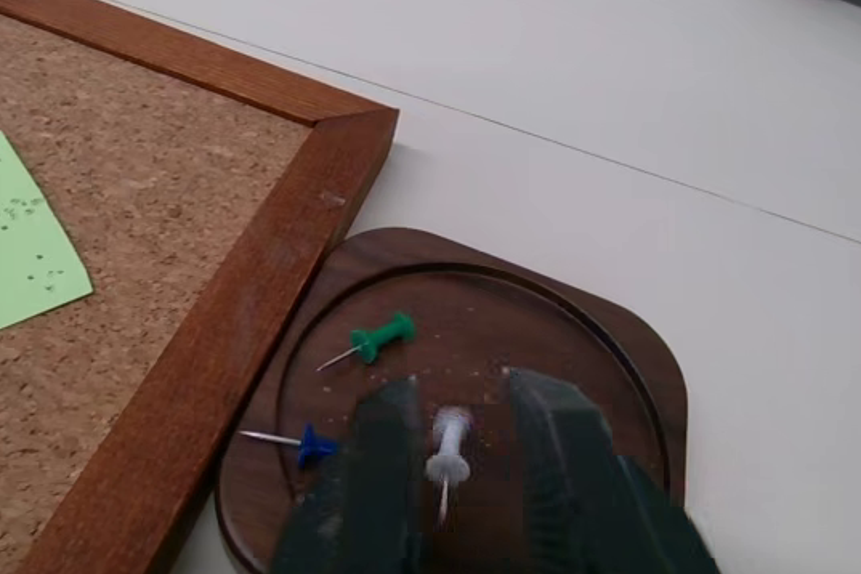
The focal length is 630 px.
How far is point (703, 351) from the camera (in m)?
0.168
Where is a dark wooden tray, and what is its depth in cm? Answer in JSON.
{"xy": [488, 315], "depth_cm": 14.9}
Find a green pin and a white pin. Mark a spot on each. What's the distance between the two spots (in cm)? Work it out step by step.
Green pin: pixel (366, 343), depth ≈ 13.4 cm
White pin: pixel (448, 470), depth ≈ 11.5 cm
Difference across the image ≈ 2.8 cm
Depth difference = 13.4 - 11.5 = 1.9 cm
Straight-line distance = sqrt(difference across the image^2 + depth difference^2) = sqrt(2.8^2 + 1.9^2) = 3.4 cm
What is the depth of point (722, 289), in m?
0.184
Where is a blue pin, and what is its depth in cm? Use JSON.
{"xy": [308, 443], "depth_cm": 11.9}
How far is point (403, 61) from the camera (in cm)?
21.5
